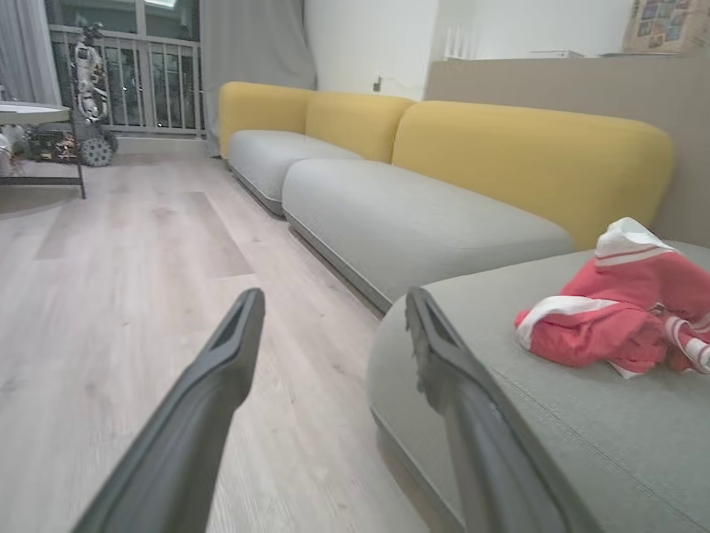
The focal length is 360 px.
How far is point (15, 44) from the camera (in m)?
2.46
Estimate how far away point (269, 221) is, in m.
1.83
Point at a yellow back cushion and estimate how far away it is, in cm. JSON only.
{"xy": [578, 167], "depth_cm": 110.3}
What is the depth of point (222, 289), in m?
1.20
